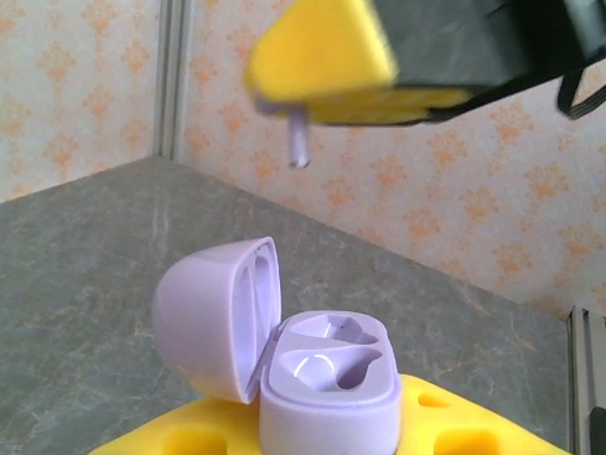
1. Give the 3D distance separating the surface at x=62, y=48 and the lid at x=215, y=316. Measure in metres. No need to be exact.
~0.72 metres
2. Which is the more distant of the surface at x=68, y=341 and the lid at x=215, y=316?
the surface at x=68, y=341
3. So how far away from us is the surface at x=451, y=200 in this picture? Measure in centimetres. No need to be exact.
~71 centimetres
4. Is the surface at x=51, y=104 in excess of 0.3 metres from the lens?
yes
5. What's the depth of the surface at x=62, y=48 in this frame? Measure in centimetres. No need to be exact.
~66 centimetres
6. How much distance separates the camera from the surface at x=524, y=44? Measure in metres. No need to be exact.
~0.14 metres
